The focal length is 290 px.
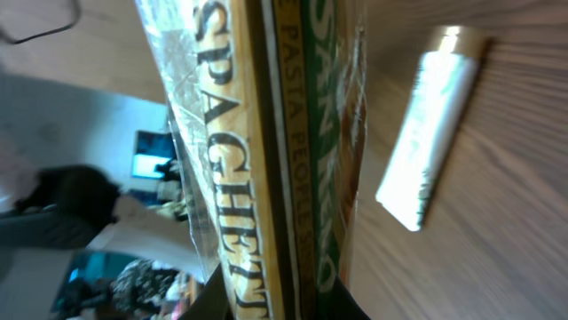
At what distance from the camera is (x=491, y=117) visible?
0.272m

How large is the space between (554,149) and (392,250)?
0.193 metres

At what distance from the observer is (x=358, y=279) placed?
0.402 m

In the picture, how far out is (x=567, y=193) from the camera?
0.701 ft

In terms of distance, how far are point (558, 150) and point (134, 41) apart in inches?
34.15

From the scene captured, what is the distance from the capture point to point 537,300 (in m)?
0.219

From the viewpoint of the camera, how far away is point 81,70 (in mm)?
756

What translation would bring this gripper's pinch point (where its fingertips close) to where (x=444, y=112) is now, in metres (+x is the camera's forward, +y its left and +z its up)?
(0.187, -0.161, 0.080)

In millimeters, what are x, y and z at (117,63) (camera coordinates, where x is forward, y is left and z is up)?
(773, 443, 257)

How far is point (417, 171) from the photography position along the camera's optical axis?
1.020 feet

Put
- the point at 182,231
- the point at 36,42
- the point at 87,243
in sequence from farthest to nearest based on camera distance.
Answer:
the point at 36,42
the point at 182,231
the point at 87,243

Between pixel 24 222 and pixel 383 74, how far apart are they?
0.494 metres

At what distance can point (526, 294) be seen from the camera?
0.225 meters

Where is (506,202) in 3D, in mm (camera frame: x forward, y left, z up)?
(249, -196, -38)

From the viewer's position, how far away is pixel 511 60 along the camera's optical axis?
264 millimetres

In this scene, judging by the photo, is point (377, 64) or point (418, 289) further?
point (377, 64)

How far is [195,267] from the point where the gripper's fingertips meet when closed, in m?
0.397

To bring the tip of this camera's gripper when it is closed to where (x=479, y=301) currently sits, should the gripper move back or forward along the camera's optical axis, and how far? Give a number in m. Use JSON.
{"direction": "forward", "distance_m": 0.160}

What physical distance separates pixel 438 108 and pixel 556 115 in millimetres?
87

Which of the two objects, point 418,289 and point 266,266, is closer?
point 266,266

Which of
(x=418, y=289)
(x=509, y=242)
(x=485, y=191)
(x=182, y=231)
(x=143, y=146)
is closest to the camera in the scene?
(x=509, y=242)

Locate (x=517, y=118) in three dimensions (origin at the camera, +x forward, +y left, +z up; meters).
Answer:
(0.252, -0.209, 0.035)

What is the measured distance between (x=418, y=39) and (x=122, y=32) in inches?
28.41

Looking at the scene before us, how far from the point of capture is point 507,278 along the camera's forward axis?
0.239 meters

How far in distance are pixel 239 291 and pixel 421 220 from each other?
0.999 ft

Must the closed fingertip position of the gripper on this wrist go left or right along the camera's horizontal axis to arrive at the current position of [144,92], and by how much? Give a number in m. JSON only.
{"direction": "left", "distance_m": 0.390}
